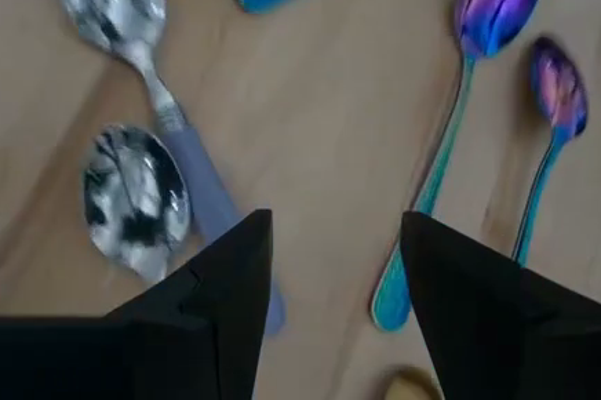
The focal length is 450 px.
Should a stitched panorama frame go on the right or left edge to reveal more space on the side of the gripper opposite the rainbow spoon @ (496, 4)? Left
Before grasping, the arm should get the rainbow spoon @ (496, 4) into the image centre. Should the camera yaw right or left? Right
Going to the purple-blue iridescent spoon @ (557, 83) and then back again, does the gripper move rightward first, in the camera's view? Yes
